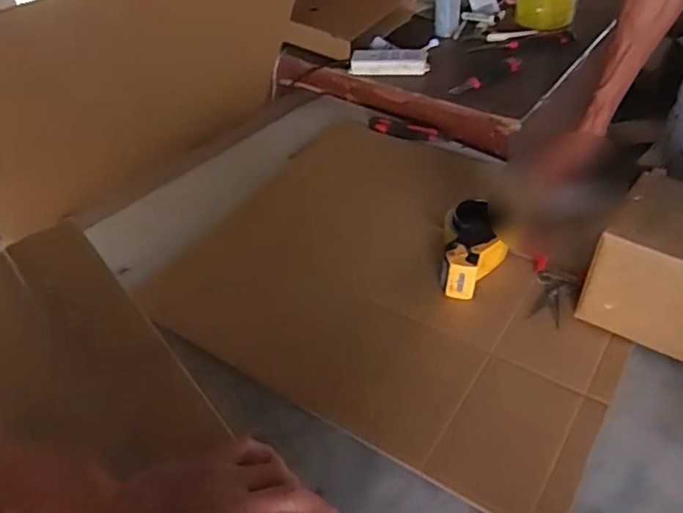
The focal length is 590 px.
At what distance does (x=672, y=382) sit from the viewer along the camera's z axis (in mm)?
722

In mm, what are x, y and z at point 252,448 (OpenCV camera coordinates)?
(-67, 145, 443)

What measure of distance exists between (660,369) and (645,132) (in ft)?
5.799

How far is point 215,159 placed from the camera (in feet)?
3.892

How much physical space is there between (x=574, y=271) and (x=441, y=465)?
355 millimetres

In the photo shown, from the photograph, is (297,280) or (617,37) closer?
(617,37)

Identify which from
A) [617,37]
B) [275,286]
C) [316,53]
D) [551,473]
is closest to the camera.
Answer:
[551,473]

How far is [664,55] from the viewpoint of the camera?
2.304 metres

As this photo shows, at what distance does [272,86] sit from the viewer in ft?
4.321

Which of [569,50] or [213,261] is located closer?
[213,261]

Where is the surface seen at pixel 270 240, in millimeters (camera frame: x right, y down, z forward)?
(-128, -30, 1054)

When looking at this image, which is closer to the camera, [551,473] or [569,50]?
[551,473]

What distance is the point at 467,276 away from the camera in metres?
0.814

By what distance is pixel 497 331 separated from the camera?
783 millimetres

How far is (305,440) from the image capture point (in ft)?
2.253

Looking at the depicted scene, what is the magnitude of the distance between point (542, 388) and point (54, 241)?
23.18 inches

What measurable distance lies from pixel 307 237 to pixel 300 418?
412mm

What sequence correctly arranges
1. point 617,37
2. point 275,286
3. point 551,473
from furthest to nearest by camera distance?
point 275,286 → point 617,37 → point 551,473

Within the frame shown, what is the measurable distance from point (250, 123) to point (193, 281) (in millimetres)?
455

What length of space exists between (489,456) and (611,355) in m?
0.219

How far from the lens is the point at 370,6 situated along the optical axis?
131.7 cm

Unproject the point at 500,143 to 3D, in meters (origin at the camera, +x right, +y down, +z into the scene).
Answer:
(0.296, -0.211, 1.093)

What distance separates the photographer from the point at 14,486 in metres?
0.355
